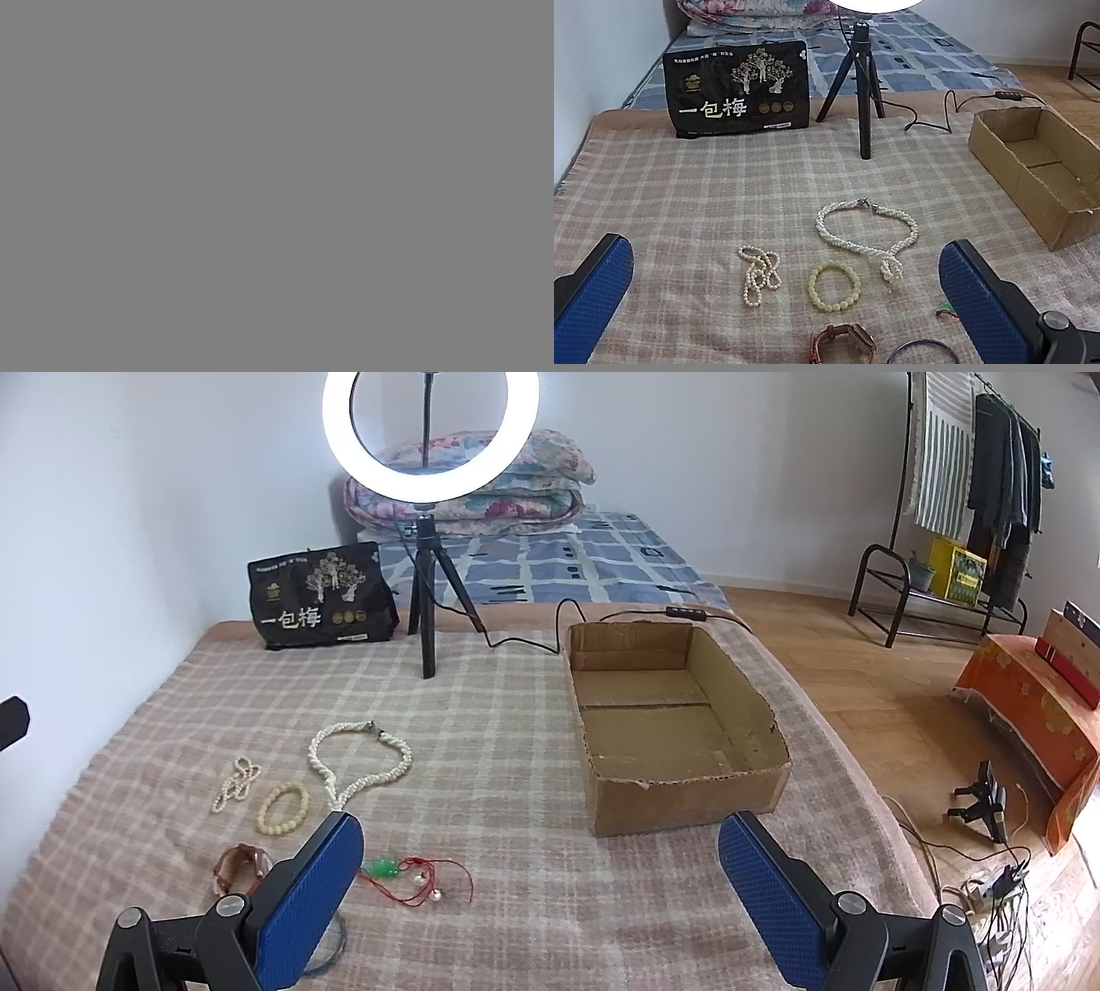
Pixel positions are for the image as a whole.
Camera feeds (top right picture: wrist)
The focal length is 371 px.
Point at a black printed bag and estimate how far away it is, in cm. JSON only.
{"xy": [738, 95], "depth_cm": 59.7}
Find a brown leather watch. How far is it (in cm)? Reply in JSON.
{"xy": [840, 353], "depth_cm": 28.5}
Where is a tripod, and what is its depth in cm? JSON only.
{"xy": [863, 47], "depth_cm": 54.3}
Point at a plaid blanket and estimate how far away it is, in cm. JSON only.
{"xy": [723, 188], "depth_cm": 49.5}
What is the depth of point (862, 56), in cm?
54.7
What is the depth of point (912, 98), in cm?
71.5
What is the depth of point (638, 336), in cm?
29.5
